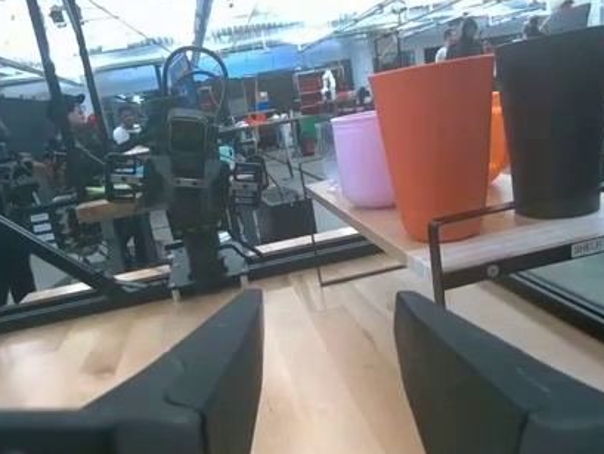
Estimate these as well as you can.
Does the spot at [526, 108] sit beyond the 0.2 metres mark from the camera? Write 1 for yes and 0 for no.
1
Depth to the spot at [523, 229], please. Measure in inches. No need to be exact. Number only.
13
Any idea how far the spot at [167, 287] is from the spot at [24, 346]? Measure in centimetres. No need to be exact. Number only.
21
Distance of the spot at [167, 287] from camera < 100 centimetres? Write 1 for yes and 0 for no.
1
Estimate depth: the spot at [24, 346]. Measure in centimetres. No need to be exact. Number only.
64
